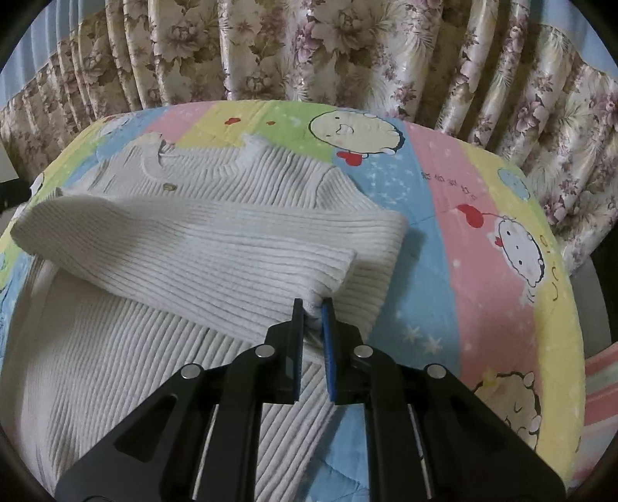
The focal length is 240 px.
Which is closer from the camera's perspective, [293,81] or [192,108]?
[192,108]

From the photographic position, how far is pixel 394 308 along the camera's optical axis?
0.164 metres

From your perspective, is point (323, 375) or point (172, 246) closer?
point (323, 375)

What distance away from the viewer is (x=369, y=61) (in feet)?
1.477

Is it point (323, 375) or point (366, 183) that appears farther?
point (366, 183)

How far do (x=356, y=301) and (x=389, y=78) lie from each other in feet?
1.772

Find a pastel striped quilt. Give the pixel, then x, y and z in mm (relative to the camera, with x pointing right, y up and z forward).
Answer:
(456,216), at (162, 33, 227)

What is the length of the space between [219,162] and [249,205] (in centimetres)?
9.4

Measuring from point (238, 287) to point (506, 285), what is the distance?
24.6 centimetres

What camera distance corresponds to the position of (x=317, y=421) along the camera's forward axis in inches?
4.30

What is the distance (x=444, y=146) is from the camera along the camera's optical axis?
12.74 inches

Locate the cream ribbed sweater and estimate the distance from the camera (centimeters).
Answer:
(162, 247), 15.5 centimeters

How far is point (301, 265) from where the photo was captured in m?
0.141

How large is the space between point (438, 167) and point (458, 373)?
10.21 inches

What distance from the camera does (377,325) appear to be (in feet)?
0.509

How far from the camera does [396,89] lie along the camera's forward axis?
435 mm

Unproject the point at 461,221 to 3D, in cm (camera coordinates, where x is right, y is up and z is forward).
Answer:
(16.7, 2.8, 22.3)

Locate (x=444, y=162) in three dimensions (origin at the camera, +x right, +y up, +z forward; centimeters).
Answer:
(19.7, 12.3, 29.2)

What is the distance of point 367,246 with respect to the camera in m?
0.176
